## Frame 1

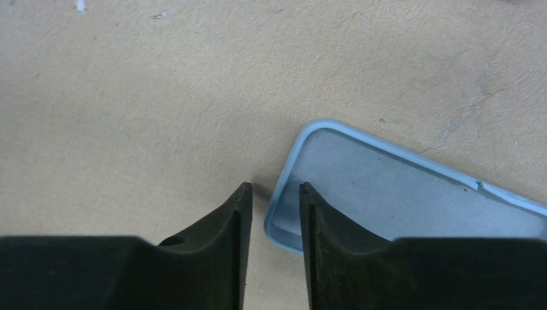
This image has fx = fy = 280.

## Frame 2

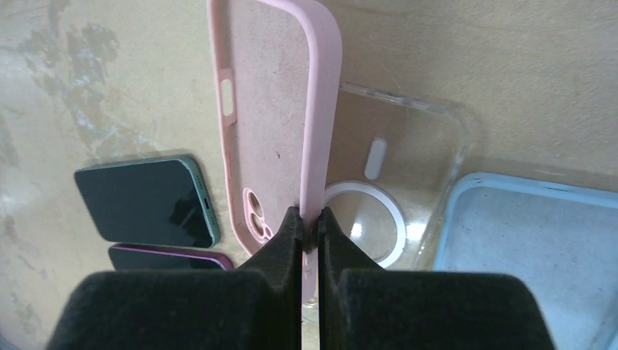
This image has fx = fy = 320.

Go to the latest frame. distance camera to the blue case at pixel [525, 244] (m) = 0.139
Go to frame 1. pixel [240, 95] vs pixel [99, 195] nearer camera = pixel [240, 95]
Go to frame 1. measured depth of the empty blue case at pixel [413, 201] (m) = 0.152
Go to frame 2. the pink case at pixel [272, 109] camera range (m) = 0.132
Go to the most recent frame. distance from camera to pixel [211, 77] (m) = 0.186
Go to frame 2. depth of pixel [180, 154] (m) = 0.220
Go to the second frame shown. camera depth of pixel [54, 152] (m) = 0.296
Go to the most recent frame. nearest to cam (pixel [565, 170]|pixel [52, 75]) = pixel [565, 170]
